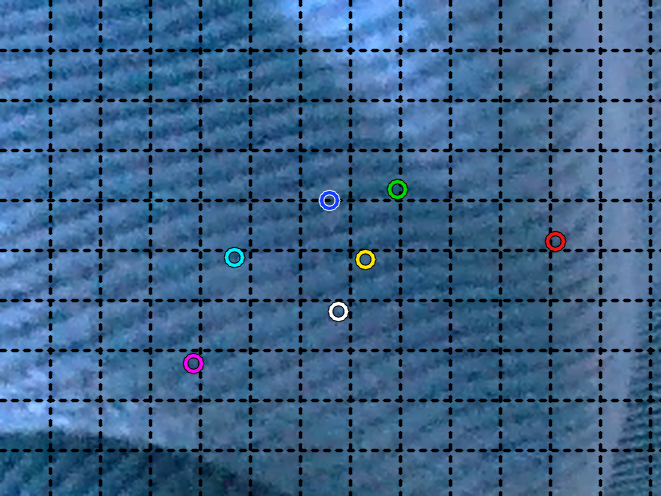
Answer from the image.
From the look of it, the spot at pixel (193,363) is 5.8 centimeters from the camera.
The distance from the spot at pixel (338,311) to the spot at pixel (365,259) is 0.4 centimeters.
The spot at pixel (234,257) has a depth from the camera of 6.1 centimeters.
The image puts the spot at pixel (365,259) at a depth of 6.3 centimeters.
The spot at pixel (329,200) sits 6.3 centimeters from the camera.
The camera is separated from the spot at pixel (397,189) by 6.3 centimeters.
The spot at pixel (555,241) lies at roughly 6.4 centimeters from the camera.
